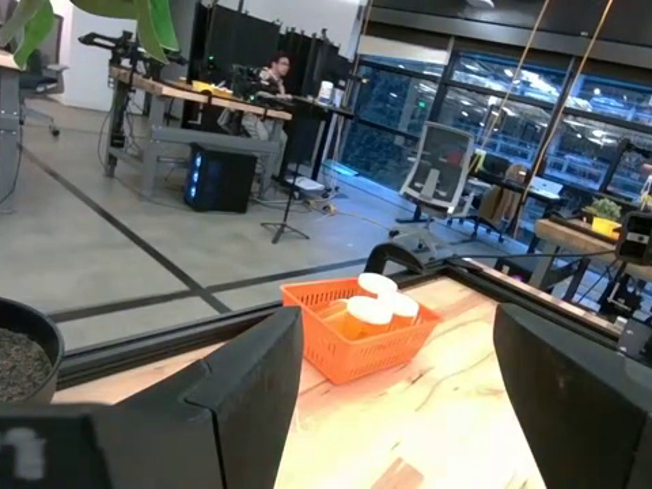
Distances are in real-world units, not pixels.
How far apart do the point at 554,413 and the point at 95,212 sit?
313.5cm

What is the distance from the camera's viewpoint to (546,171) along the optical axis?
391.3 cm

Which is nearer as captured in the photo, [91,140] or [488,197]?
[488,197]

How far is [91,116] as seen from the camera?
4534 millimetres

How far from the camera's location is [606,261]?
168.2cm

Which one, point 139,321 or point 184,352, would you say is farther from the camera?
point 139,321

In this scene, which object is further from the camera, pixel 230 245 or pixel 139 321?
pixel 230 245

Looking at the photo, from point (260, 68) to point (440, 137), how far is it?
1562mm

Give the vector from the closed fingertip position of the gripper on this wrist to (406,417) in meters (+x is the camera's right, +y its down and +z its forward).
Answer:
(0.053, 0.135, 0.279)

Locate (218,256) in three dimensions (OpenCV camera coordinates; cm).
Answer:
(-63.3, 6.9, 267.2)

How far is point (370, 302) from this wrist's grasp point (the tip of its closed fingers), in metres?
0.332

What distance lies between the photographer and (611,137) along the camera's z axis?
3620 mm

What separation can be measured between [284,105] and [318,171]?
0.903 metres

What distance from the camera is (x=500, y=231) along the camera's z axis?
11.730 feet

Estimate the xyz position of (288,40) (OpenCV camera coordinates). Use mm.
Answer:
(-307, -1720, 3746)

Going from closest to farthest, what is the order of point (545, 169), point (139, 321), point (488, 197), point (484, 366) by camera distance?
1. point (484, 366)
2. point (139, 321)
3. point (488, 197)
4. point (545, 169)

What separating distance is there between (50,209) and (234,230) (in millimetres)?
1071

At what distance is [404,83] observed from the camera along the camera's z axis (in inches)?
185.22

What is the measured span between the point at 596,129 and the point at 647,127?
1.252 feet

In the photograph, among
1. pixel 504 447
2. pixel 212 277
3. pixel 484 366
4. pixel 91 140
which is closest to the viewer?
pixel 504 447

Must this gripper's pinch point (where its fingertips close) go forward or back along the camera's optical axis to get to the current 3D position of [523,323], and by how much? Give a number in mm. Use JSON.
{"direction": "back", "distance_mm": 21}

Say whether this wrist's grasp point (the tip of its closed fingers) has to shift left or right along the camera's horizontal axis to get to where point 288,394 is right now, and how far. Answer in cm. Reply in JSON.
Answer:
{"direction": "left", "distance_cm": 2.7}

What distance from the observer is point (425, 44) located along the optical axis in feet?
14.876

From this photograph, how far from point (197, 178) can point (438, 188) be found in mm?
1808

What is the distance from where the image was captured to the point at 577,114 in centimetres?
377.3

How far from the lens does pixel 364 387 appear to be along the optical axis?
414mm

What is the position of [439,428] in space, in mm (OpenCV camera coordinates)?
(101, 164, 381)
